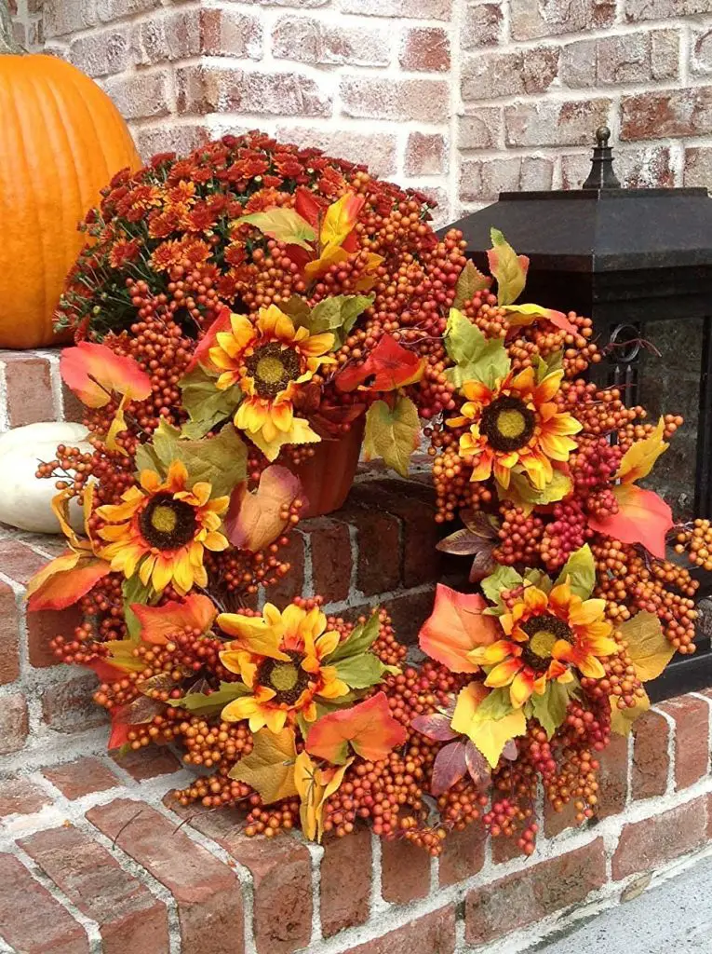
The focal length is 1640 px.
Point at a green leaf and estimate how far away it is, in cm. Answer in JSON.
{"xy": [392, 433], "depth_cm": 169.3}
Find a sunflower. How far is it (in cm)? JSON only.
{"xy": [268, 371], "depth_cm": 163.3}
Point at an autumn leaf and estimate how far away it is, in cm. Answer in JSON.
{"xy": [356, 731], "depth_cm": 156.1}
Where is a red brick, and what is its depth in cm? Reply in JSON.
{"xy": [249, 91], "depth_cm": 234.5}
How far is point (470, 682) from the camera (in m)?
1.639
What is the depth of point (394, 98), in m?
2.531
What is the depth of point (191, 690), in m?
1.600
